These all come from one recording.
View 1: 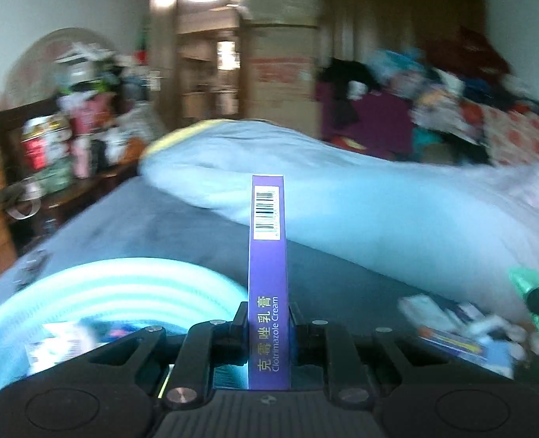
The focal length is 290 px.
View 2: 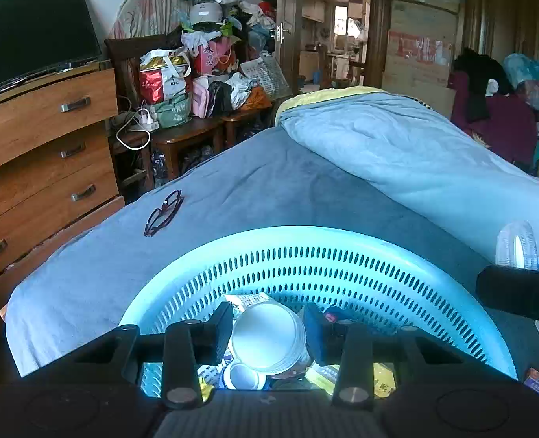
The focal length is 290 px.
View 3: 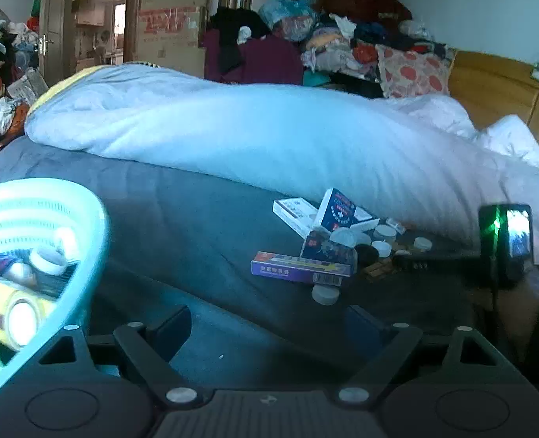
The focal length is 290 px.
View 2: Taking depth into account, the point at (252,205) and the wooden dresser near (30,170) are eighty-four centimetres apart.
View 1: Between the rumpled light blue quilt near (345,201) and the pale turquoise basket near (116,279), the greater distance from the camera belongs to the rumpled light blue quilt.
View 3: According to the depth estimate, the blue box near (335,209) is forty-three centimetres from the camera.
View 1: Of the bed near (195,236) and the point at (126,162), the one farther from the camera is the point at (126,162).
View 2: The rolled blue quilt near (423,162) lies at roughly sixty-four centimetres from the camera.
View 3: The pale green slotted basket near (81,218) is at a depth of twenty-three centimetres.
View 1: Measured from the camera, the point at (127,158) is one hundred sixty-nine centimetres away.
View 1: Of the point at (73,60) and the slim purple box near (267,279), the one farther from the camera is the point at (73,60).
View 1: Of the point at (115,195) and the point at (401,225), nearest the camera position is the point at (401,225).
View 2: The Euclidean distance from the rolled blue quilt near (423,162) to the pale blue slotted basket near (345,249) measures forty-four centimetres.
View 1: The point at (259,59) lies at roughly one hundred sixty-three centimetres from the camera.
